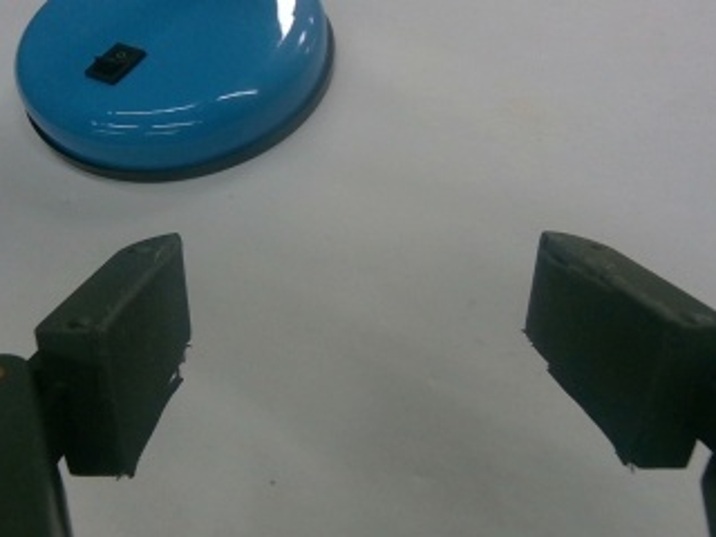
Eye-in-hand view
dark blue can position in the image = dark blue can not visible
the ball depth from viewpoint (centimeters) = not in the image
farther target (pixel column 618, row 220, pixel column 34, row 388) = pixel column 618, row 220
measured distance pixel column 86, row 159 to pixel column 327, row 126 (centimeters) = 9.9
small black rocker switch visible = yes
